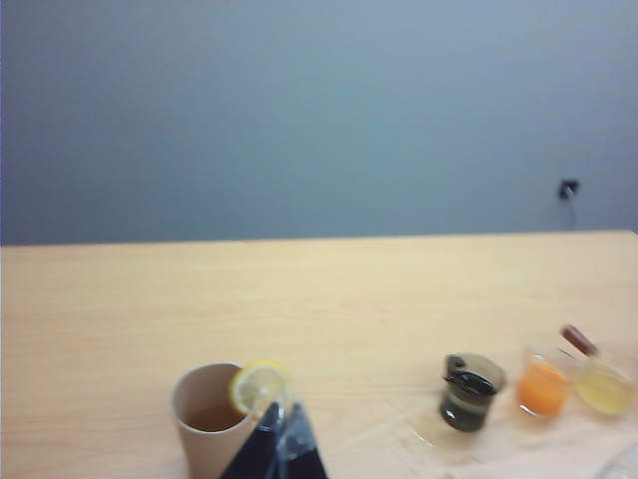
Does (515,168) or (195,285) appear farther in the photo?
(515,168)

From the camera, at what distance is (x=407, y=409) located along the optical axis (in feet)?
1.648

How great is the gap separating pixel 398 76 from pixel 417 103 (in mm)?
143

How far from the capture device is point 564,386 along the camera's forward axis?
0.491 m

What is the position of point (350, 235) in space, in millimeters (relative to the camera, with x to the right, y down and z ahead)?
(108, -27, 2116)

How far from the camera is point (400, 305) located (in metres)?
0.664

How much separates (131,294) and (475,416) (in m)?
0.473

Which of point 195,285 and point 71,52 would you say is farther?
point 71,52

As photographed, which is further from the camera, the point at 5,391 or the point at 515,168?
the point at 515,168

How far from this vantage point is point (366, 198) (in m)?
2.025

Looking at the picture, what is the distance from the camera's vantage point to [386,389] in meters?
0.525

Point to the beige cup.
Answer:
(204, 424)

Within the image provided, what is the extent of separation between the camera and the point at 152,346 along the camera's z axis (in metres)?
0.557

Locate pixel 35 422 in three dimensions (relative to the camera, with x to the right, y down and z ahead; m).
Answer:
(-0.292, 0.182, 0.453)

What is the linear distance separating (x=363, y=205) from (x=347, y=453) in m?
1.638

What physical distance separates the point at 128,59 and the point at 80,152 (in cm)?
40.0

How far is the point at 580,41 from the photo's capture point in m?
1.862

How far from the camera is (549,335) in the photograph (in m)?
0.629
